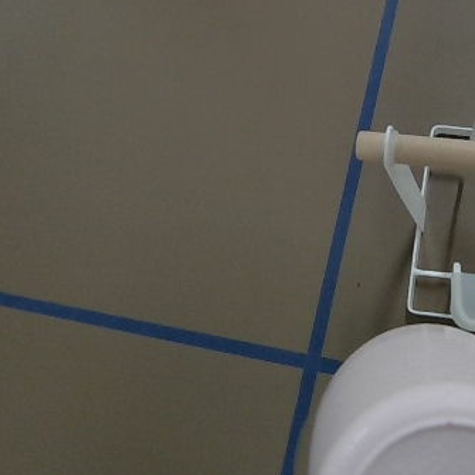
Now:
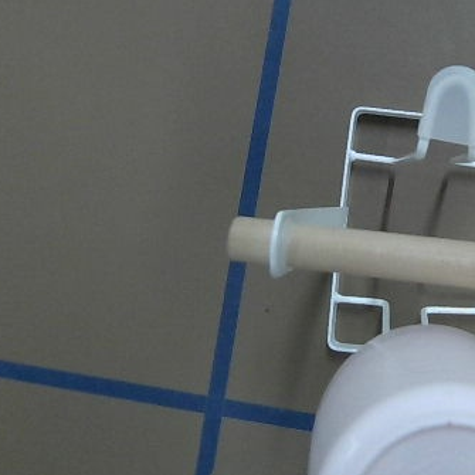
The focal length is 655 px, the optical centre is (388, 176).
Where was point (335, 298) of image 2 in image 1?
[414, 271]
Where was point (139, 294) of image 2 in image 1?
[258, 270]
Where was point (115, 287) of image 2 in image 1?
[240, 264]
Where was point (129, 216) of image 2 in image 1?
[255, 209]
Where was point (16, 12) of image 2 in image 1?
[184, 62]
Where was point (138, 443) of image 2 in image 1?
[248, 391]
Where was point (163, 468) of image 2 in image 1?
[267, 414]
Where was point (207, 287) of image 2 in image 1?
[312, 265]
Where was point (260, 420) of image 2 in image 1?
hidden
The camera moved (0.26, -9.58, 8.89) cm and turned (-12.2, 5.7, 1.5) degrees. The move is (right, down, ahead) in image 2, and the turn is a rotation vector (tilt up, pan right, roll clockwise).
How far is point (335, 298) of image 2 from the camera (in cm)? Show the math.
Match in image 1: (414, 271)
Lens distortion: small
Without the rotation = (414, 271) rotated by (12.2, -5.7, -1.5) degrees = (349, 131)
Shift in y = 131 - 298 = -167 px
Pixels from centre = 131 - 176 = -45 px
Depth = (focal length * move down - pixels from centre * move ahead) / shift = (655 * (-9.58) - (-45) * 8.89) / (-167) = (-6274.9 - (-400.05)) / (-167) = -5874.85 / (-167) = 35.2 cm
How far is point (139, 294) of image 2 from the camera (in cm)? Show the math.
Match in image 1: (258, 270)
Lens distortion: small
Without the rotation = (258, 270) rotated by (12.2, -5.7, -1.5) degrees = (191, 135)
Shift in y = 135 - 294 = -159 px
Pixels from centre = 135 - 176 = -41 px
Depth = (focal length * move down - pixels from centre * move ahead) / shift = (655 * (-9.58) - (-41) * 8.89) / (-159) = (-6274.9 - (-364.49)) / (-159) = -5910.41 / (-159) = 37.2 cm
